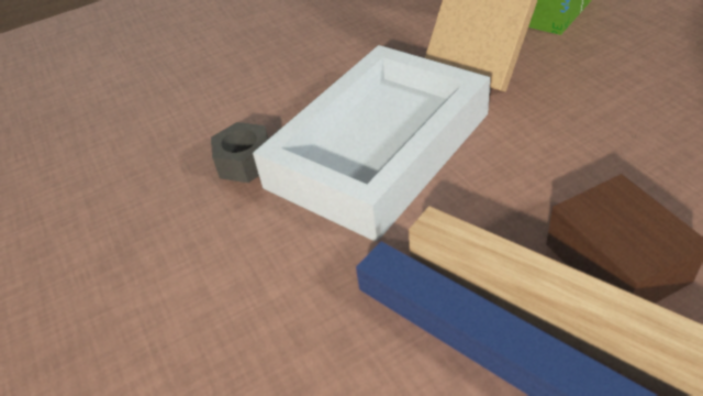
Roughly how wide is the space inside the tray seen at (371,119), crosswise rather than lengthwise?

4.6cm

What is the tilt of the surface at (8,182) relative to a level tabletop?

0°

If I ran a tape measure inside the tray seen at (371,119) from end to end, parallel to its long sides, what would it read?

7.9cm

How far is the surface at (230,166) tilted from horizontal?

90°

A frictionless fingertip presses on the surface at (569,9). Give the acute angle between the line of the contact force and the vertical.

89°

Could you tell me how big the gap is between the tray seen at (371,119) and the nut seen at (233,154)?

0.5cm

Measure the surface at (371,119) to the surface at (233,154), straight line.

6.7cm

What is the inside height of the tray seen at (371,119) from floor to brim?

1.3cm

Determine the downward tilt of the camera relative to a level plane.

44°

